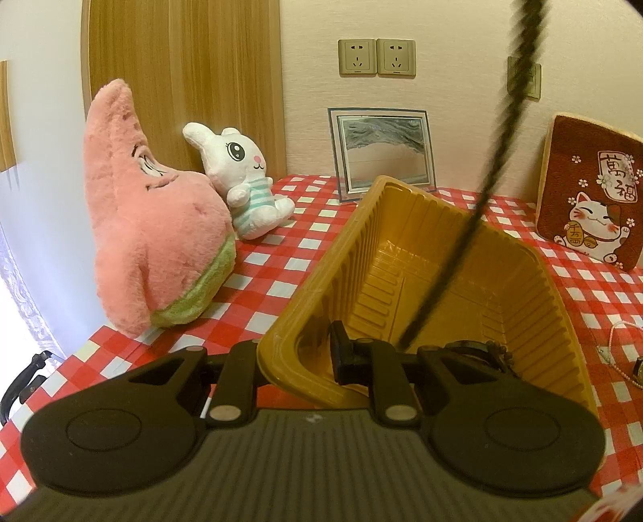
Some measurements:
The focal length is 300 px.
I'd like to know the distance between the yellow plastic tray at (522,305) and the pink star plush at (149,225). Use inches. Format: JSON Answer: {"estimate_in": 14.0}
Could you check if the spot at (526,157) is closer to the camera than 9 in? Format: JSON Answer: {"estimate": false}
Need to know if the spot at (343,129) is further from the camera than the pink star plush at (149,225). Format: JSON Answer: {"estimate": true}
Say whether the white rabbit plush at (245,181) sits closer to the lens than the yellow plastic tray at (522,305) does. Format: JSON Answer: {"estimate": false}
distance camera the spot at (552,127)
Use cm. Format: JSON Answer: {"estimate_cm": 33.8}
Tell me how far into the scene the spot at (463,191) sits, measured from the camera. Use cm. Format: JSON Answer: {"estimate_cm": 61.7}
